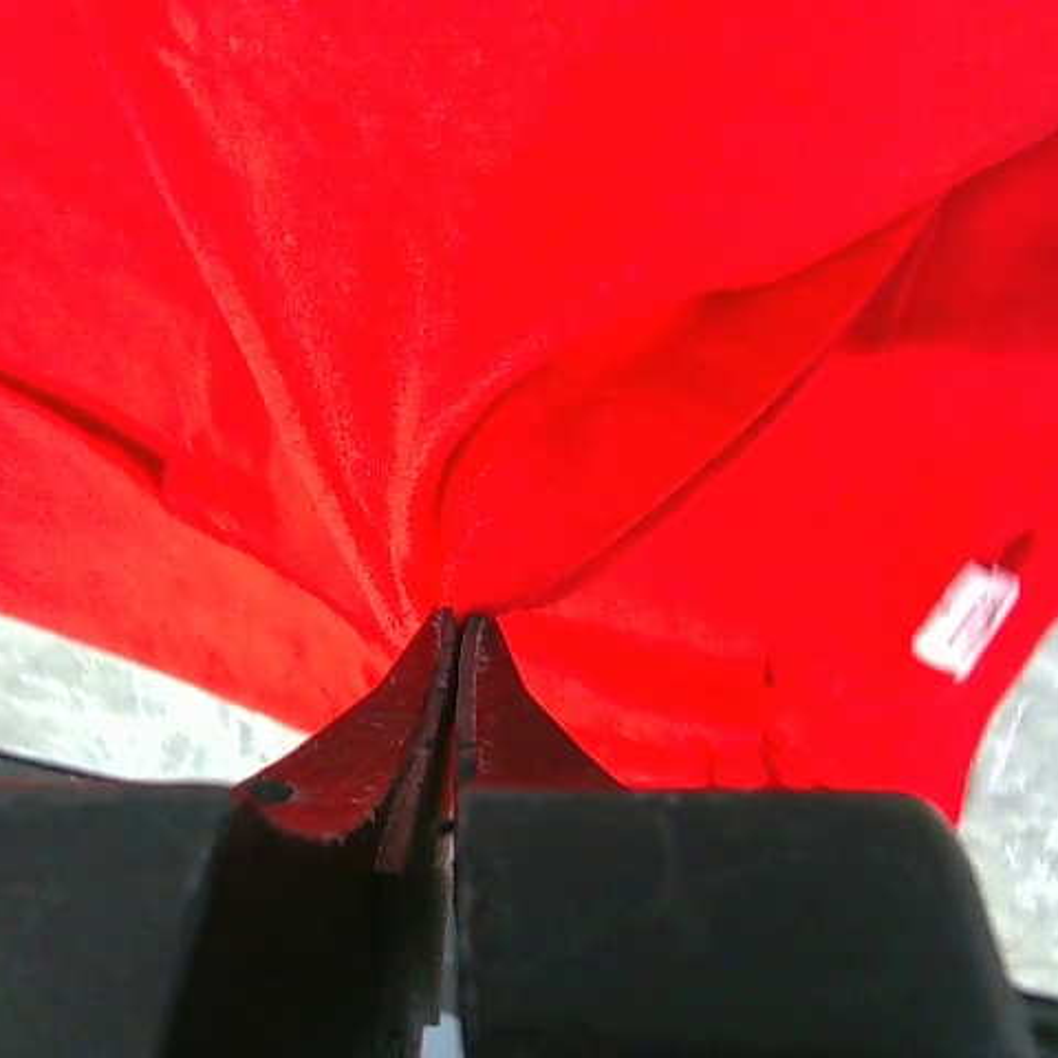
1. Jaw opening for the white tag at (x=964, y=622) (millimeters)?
That'd be about 15mm.
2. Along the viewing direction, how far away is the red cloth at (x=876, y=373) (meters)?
Estimated at 0.196m.
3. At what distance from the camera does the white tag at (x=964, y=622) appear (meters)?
It's about 0.210m away.
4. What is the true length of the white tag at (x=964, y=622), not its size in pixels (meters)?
I'd guess 0.028m.
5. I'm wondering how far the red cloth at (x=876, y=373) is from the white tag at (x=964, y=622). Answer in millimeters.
Looks like 66mm.
